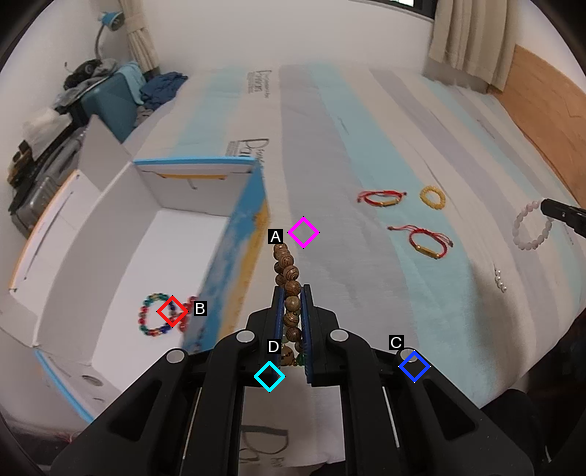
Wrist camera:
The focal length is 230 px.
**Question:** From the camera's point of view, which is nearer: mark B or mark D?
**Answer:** mark D

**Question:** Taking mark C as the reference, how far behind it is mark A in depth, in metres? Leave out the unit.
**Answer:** 0.282

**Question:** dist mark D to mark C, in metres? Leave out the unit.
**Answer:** 0.050

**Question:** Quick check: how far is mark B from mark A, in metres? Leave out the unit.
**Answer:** 0.223

